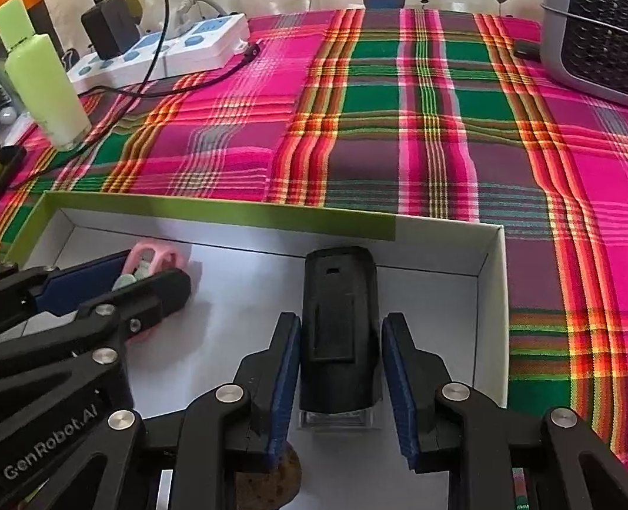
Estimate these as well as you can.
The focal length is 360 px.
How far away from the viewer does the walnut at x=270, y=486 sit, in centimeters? 9.2 cm
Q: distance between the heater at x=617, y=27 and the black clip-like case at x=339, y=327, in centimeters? 25.4 cm
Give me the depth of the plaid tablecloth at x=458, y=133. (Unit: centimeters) 18.6 cm
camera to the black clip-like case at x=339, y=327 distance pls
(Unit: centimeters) 11.7 cm
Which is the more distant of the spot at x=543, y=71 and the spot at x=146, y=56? the spot at x=146, y=56
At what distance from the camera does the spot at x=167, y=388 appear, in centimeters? 13.7 cm
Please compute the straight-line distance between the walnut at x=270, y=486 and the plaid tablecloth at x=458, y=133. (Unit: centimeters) 19.2 cm
